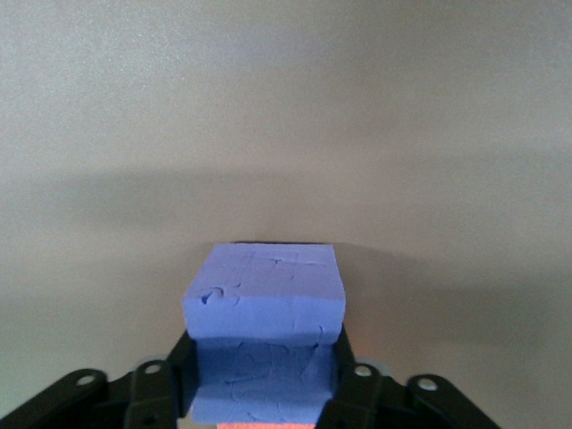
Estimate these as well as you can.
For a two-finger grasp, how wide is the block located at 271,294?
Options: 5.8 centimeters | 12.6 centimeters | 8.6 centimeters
5.8 centimeters
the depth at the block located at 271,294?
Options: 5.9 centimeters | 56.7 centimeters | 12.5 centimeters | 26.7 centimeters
12.5 centimeters
